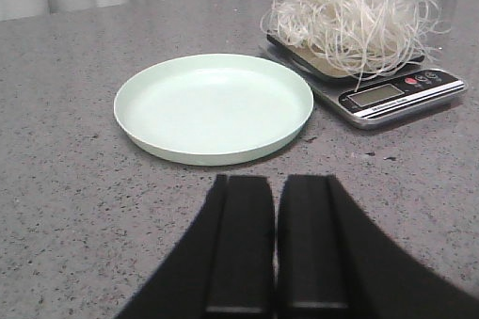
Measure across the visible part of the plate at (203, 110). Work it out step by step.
Actual size ≈ 17.9 cm
Edge pixels: (114, 109), (311, 109)
Size in pixels = 311 - 114 = 197 px
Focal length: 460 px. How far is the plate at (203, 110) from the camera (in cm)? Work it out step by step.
Distance = focal length · actual size / size in pixels = 460 · 17.9 / 197 = 41.8 cm
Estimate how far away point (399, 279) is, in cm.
7.2
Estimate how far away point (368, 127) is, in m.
0.42
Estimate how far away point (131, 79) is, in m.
0.46
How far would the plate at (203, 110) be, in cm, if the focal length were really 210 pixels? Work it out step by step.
Distance = focal length · actual size / size in pixels = 210 · 17.9 / 197 = 19.1 cm
